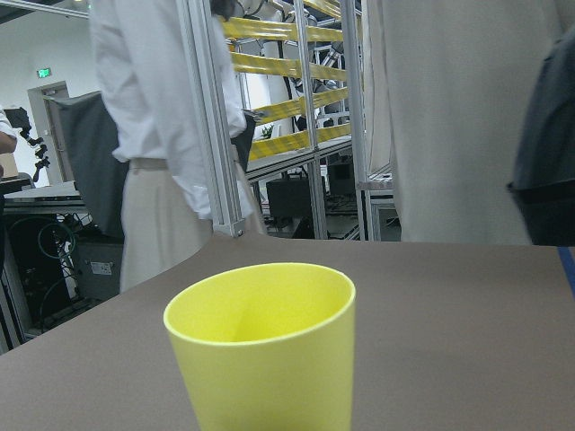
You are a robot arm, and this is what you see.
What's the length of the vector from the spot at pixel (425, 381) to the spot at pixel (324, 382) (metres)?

~0.153 metres

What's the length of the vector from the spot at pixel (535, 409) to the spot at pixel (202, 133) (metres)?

~0.633 metres

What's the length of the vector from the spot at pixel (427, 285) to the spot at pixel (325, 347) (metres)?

~0.303 metres

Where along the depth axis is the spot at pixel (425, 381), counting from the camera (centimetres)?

28.5 centimetres, roughly.

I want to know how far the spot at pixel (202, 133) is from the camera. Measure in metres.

About 0.739 metres.

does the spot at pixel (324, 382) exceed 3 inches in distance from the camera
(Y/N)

Y

